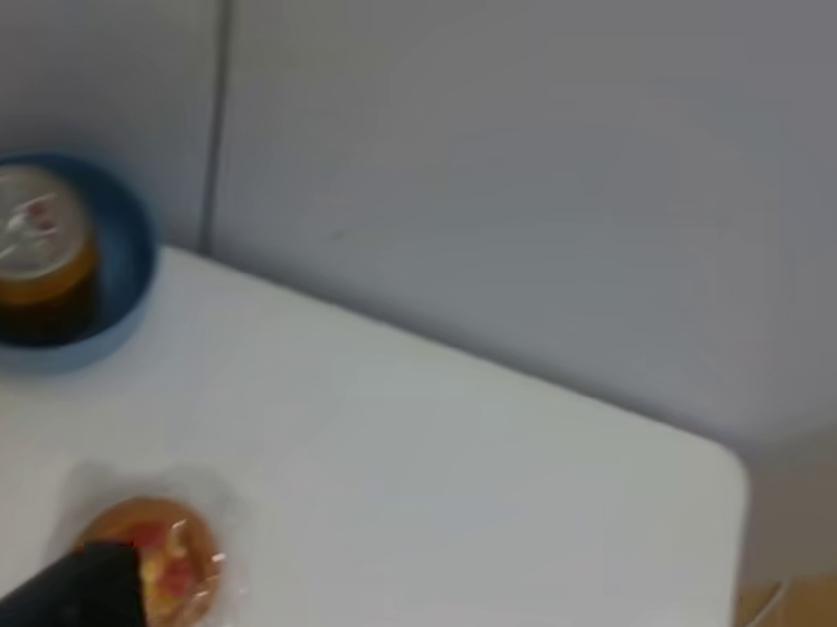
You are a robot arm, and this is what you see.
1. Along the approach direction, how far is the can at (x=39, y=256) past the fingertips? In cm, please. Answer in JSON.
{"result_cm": 35}
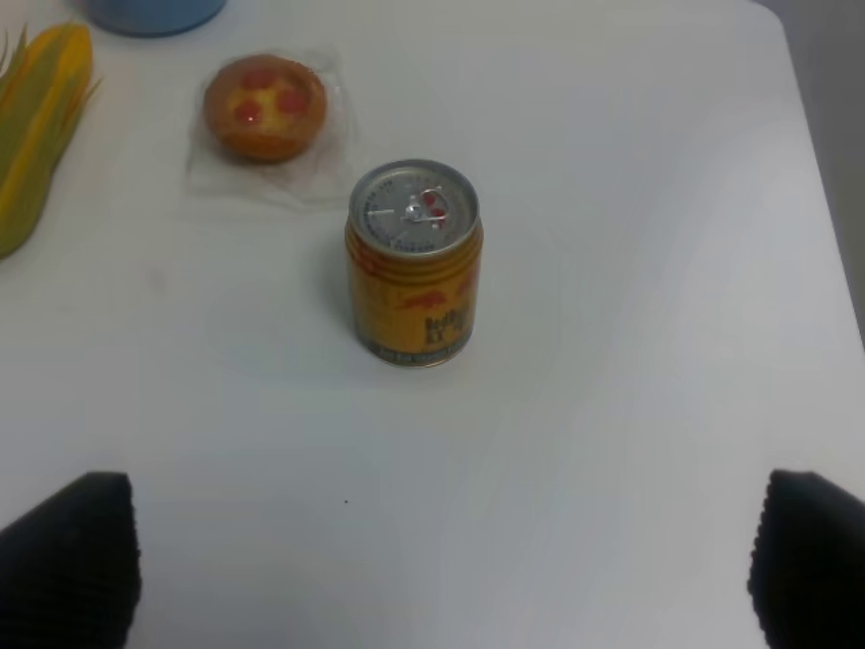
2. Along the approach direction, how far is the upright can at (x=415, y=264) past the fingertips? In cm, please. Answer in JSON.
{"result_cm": 24}
